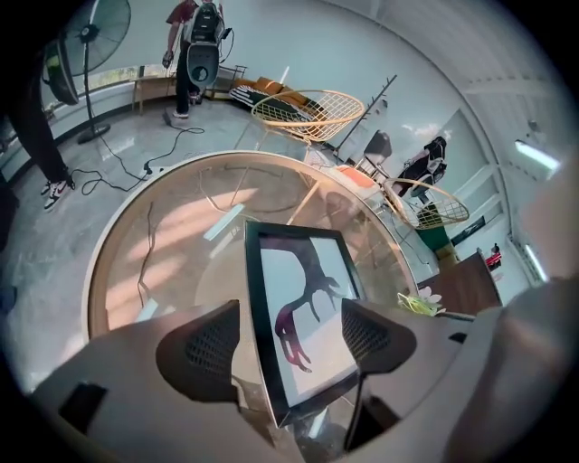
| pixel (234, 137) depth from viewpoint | 118 centimetres |
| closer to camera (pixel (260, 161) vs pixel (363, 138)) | Pixel (260, 161) |
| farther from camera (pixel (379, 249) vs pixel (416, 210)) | Pixel (416, 210) |
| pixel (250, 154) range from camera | 27 centimetres |
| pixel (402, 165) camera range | 208 centimetres |
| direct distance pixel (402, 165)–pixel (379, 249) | 287 centimetres |
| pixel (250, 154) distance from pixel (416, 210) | 321 centimetres |
